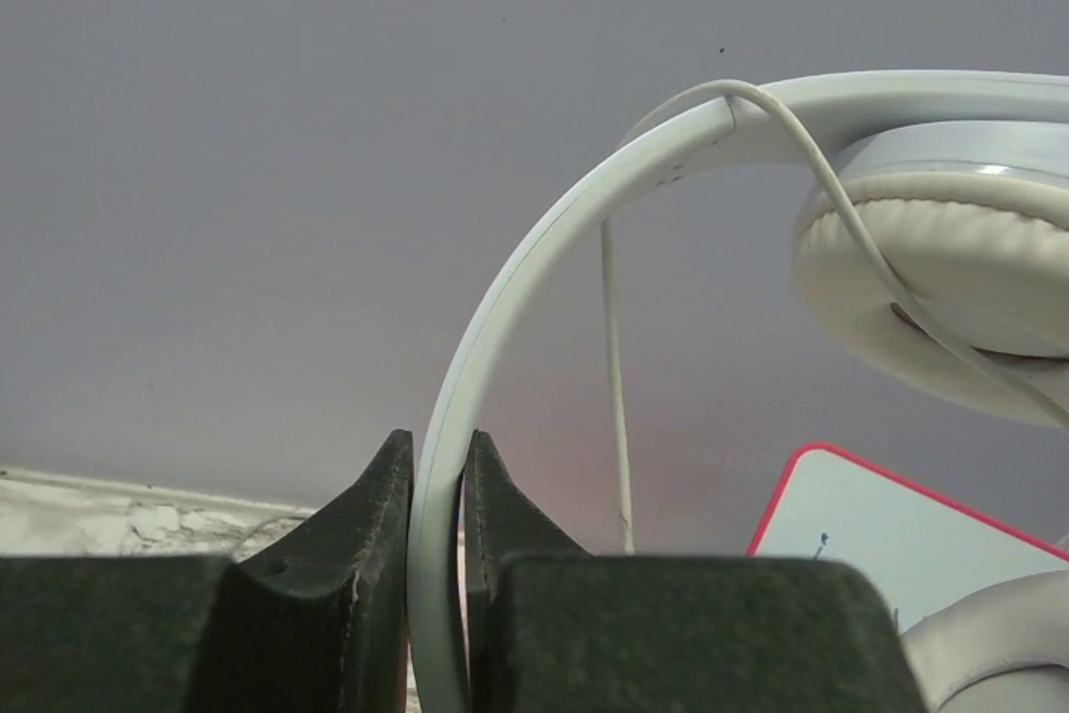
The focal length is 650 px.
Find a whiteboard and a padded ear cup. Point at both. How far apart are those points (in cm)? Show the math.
Whiteboard: pixel (850, 513), depth ≈ 52.1 cm
Padded ear cup: pixel (985, 238), depth ≈ 11.2 cm
Offset across the image ≈ 26.1 cm
Depth offset = 52.1 - 11.2 = 40.9 cm
Total distance = sqrt(offset across the image^2 + depth offset^2) = sqrt(26.1^2 + 40.9^2) = 48.5 cm
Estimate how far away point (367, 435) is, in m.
0.601
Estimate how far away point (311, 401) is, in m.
0.574
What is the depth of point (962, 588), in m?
0.497
